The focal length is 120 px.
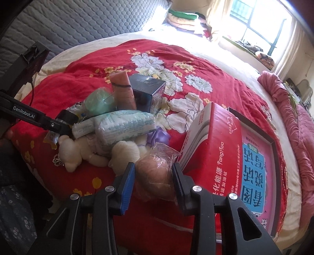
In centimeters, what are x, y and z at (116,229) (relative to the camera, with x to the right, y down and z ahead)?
(-5.5, 13.9, 12.9)

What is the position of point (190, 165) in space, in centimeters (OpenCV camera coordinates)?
(3.8, 3.4, 12.4)

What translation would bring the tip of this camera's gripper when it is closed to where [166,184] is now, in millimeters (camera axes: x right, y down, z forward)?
(10, 13, -16)

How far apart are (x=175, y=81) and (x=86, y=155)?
0.315 metres

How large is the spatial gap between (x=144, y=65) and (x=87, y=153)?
1.192 feet

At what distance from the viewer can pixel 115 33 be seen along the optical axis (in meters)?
0.658

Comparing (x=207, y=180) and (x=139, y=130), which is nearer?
(x=207, y=180)

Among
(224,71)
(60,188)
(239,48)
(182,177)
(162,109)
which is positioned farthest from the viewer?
(239,48)

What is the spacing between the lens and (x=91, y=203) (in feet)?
0.207

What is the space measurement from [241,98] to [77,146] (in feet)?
1.794

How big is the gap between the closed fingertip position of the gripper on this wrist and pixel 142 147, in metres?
0.037

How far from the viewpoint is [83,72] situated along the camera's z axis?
0.309 m

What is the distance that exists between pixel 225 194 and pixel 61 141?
226 mm

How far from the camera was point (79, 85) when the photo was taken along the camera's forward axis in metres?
0.258

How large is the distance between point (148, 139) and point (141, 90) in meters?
0.087

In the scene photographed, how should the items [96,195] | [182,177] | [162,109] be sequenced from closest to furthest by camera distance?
[96,195] → [182,177] → [162,109]

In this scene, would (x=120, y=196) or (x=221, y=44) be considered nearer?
(x=120, y=196)

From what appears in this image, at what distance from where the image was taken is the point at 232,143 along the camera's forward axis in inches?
5.24

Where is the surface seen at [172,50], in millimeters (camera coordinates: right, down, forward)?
(87, -416, 494)

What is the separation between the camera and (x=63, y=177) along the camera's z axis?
0.479 ft

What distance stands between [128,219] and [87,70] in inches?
16.30

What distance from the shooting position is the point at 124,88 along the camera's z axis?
0.564 ft

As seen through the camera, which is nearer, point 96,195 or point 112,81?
point 96,195

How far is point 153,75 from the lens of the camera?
0.336m

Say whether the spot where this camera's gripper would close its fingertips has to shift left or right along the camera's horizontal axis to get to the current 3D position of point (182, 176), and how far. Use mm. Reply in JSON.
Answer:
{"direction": "right", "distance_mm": 21}

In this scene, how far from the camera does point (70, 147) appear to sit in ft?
0.468

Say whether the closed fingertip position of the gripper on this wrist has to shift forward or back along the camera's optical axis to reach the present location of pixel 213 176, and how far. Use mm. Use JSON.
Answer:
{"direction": "back", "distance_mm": 26}
